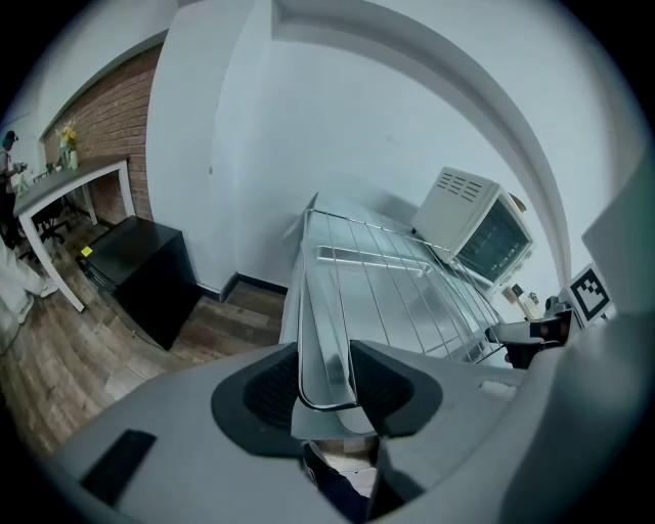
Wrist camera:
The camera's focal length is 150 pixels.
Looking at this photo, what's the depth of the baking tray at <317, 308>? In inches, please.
5.9 inches
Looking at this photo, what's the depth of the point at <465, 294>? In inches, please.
12.5 inches
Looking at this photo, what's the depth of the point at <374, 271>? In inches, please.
9.8 inches
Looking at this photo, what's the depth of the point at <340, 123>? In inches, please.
18.5 inches
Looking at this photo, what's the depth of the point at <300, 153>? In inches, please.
21.4 inches
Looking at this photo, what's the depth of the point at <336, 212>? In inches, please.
16.4 inches
